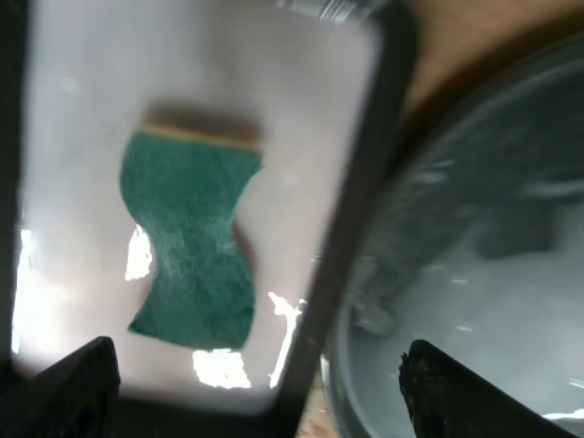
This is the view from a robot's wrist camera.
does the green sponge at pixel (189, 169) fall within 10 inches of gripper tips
yes

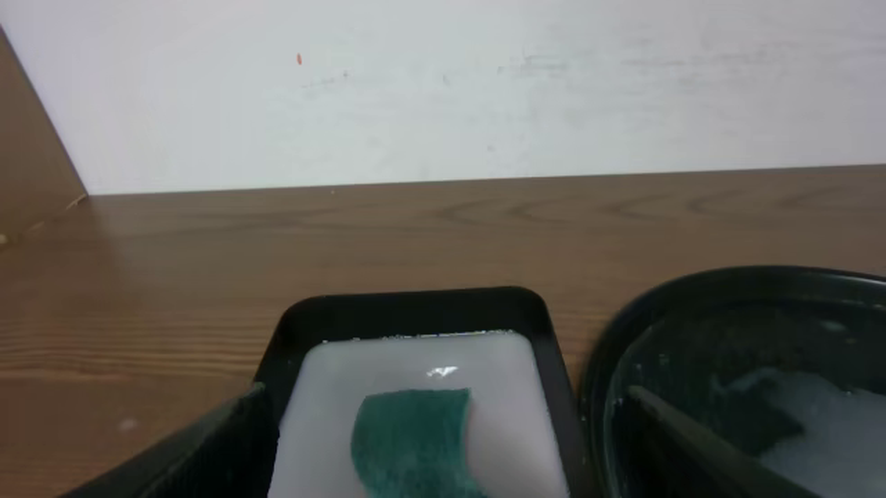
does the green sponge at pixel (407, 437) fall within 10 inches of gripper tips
yes

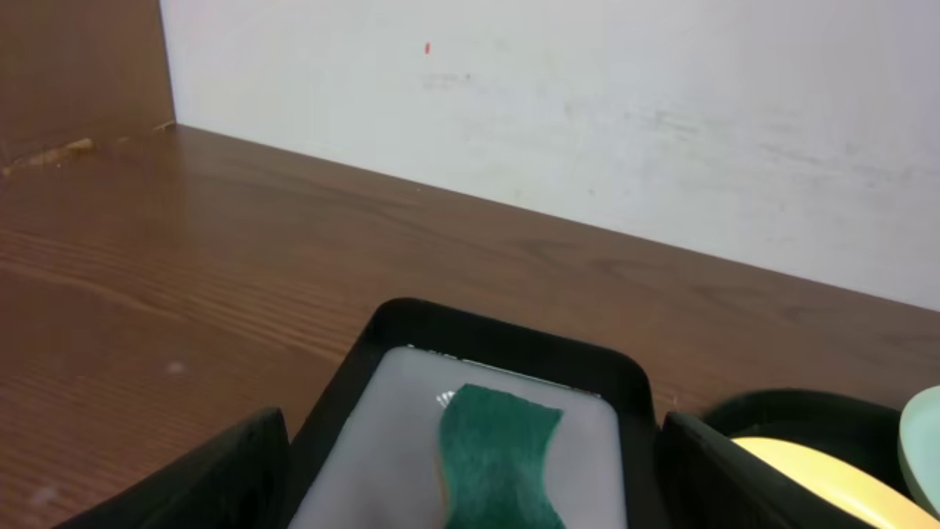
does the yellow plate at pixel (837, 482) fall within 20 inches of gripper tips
yes

